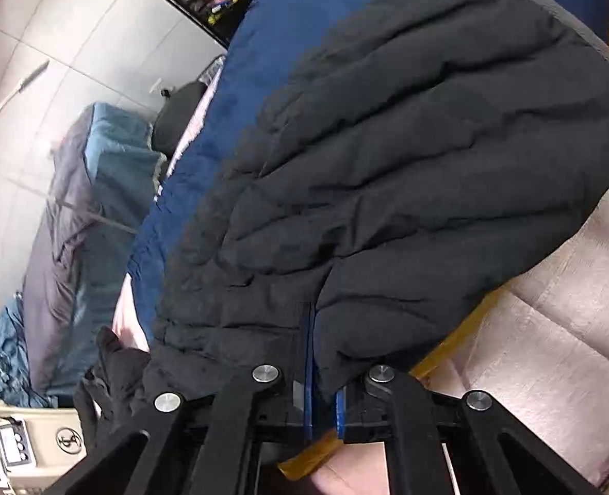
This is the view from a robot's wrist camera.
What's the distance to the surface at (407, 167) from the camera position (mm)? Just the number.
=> 102
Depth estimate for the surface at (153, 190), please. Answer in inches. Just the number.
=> 38.1
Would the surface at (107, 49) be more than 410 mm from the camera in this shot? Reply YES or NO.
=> YES
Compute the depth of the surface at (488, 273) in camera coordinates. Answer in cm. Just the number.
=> 8.6
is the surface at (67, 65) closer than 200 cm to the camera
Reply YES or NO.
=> YES
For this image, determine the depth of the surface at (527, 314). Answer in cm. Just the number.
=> 21.5
